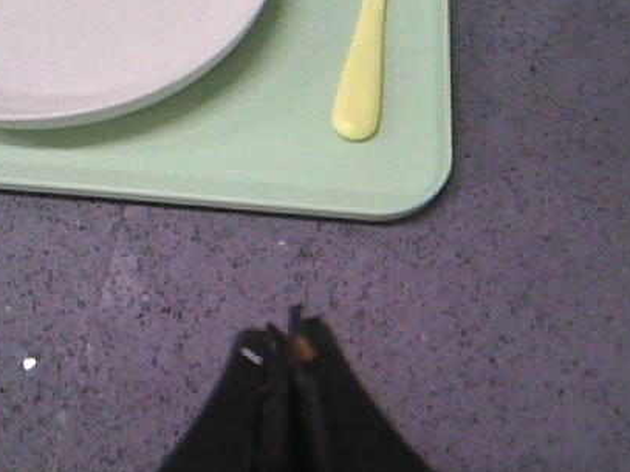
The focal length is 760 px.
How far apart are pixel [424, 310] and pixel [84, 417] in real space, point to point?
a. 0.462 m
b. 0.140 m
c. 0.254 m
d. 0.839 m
b
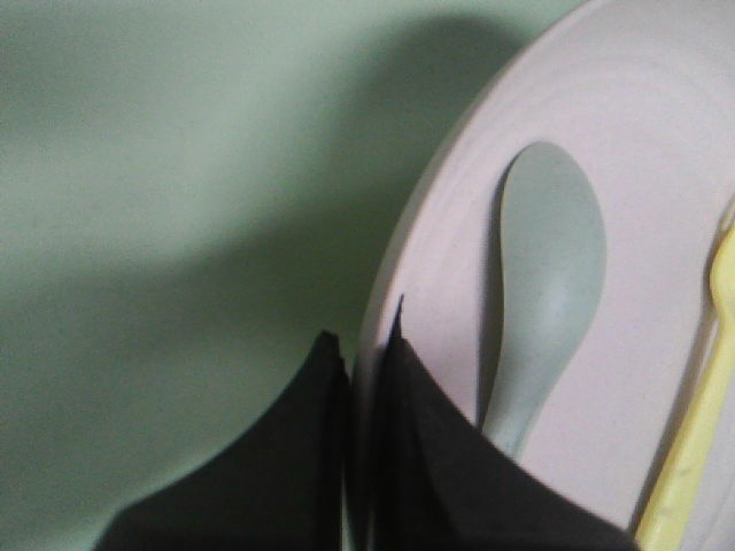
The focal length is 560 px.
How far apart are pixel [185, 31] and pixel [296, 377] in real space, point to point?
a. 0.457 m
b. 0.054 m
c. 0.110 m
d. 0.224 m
c
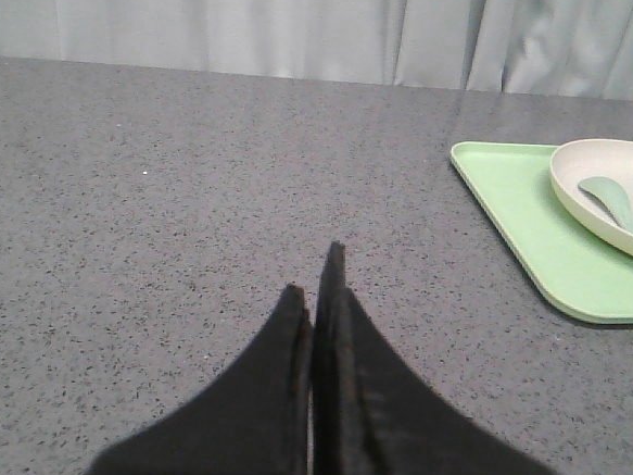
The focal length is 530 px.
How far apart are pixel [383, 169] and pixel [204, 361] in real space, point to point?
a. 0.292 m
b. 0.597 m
a
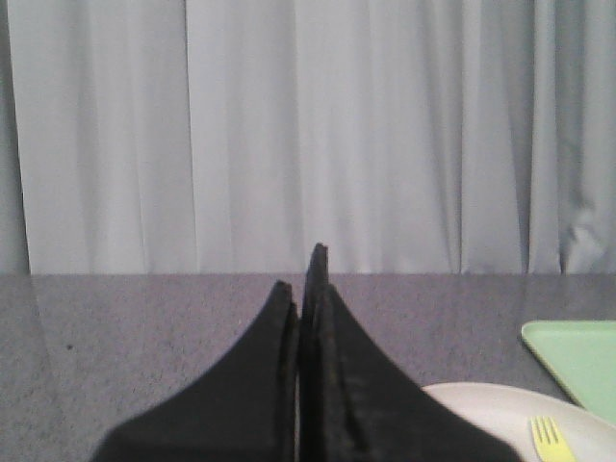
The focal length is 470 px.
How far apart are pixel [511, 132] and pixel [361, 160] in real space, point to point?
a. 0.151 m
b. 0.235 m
b
